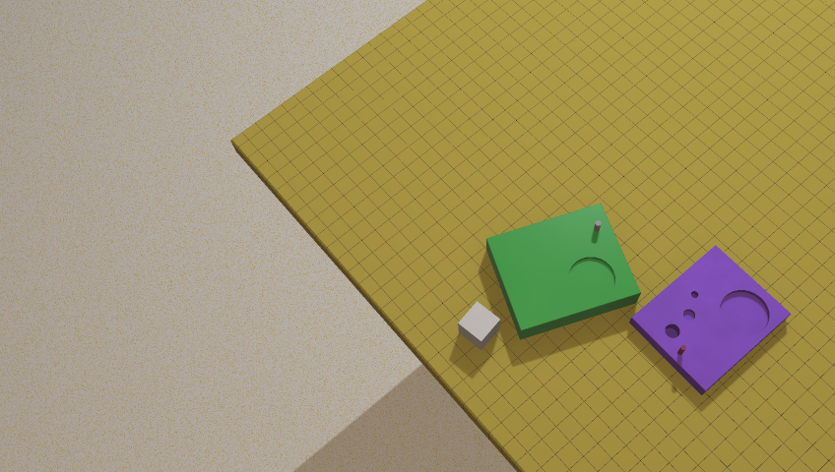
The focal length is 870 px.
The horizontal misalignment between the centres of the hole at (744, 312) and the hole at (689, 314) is 0.05 m.
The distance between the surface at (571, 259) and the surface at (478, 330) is 0.12 m.
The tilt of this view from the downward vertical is 25 degrees.
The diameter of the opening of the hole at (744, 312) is 0.05 m.
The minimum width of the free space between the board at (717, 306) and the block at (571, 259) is 0.01 m.
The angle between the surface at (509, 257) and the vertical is 90 degrees.
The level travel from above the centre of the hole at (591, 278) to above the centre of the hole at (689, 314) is 0.10 m.
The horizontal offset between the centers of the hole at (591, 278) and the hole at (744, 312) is 0.15 m.
